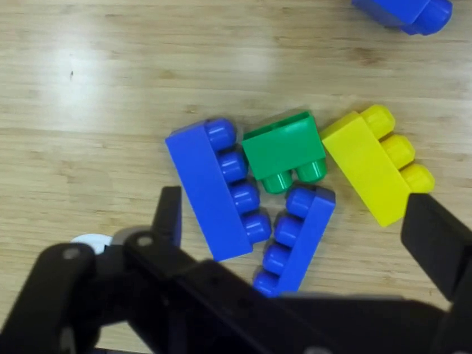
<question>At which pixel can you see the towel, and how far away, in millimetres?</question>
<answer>I can't spot any towel.</answer>
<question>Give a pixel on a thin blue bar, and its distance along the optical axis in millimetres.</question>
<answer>x=306, y=242, 360 millimeters</answer>
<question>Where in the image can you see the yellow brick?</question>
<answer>x=370, y=168</answer>
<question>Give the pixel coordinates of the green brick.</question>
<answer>x=285, y=147</answer>
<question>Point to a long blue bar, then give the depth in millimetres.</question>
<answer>x=210, y=191, 357 millimeters</answer>
